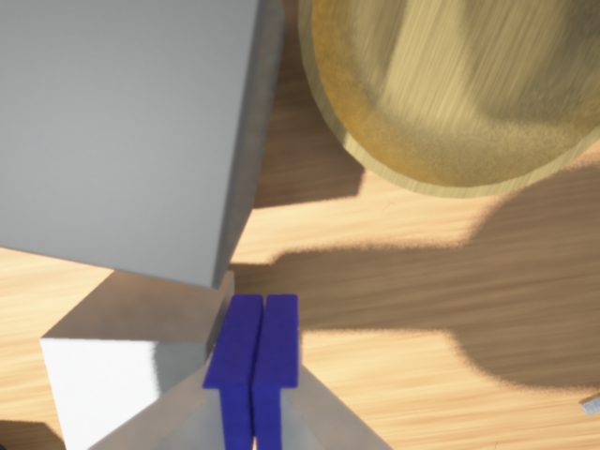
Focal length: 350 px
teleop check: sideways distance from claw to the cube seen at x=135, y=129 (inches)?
0.6 inches to the left
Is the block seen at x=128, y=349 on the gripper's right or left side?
left
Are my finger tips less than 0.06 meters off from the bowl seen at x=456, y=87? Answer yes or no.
no
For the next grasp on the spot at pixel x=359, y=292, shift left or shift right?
right
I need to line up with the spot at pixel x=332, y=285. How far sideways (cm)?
2.1 centimeters to the right
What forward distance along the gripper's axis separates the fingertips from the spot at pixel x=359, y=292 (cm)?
1.4 centimeters
